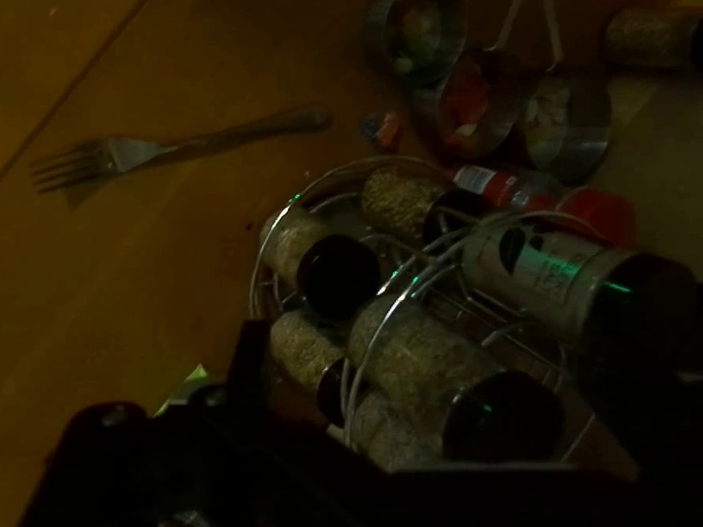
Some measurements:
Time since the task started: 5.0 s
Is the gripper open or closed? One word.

Open

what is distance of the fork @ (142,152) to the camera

0.329 m

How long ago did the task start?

The task started 5.0 s ago.

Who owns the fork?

I can't tell who owns the fork from the photo.

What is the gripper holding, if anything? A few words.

Nothing that can be seen

